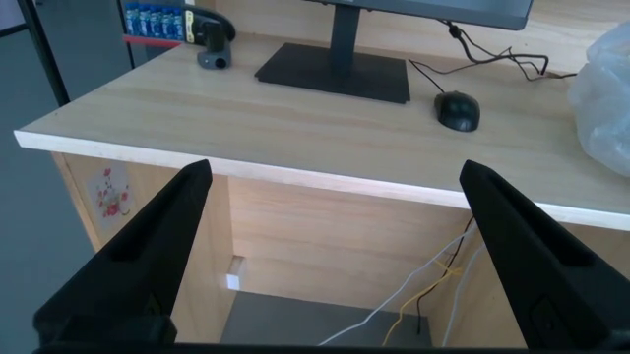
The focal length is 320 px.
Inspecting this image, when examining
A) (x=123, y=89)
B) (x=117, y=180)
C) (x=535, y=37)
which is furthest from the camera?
(x=535, y=37)

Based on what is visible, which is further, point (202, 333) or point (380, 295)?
point (380, 295)

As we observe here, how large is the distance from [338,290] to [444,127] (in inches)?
31.60

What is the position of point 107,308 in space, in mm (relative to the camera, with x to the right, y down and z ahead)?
(-44, 26, 68)

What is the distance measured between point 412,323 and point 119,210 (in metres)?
0.933

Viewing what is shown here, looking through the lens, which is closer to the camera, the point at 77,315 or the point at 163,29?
the point at 77,315

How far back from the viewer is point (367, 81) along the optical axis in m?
0.457

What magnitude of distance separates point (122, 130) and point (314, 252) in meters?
0.719

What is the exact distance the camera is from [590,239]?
51.7cm

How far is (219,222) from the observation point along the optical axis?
82.5 cm

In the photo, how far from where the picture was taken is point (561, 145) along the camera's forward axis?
37.6 centimetres

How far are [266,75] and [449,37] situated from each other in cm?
40.9

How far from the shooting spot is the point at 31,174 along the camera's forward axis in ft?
4.702

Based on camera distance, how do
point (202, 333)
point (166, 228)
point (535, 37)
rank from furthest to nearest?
point (202, 333) → point (535, 37) → point (166, 228)

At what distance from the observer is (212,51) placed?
17.55 inches

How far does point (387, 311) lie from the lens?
107.4cm

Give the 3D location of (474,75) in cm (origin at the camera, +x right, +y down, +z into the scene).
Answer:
(28.1, -19.5, 55.3)

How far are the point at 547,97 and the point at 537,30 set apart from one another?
204 mm

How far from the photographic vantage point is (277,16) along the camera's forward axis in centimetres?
62.6

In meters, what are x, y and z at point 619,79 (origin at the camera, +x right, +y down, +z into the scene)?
(0.327, -0.116, 0.339)

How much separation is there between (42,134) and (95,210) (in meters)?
0.174

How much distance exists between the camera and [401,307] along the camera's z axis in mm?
1059
